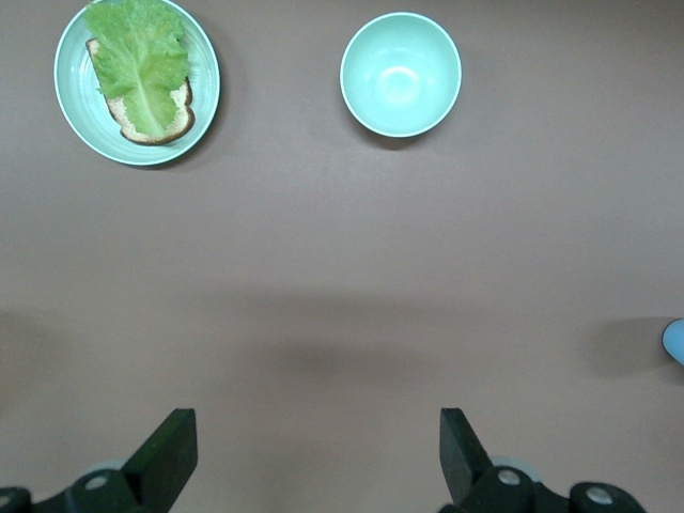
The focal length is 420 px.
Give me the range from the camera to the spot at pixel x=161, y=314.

560mm

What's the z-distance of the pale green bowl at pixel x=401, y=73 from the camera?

500mm

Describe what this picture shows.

A plate holding bread topped with lettuce and an empty pale green bowl sit on a grey-brown surface, with two black gripper fingers at the bottom and part of a blue object at the right edge.

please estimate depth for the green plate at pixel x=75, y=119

505mm

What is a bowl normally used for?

Holding food or liquids

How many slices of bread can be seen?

One

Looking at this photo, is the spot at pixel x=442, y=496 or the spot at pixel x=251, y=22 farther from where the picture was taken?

the spot at pixel x=442, y=496

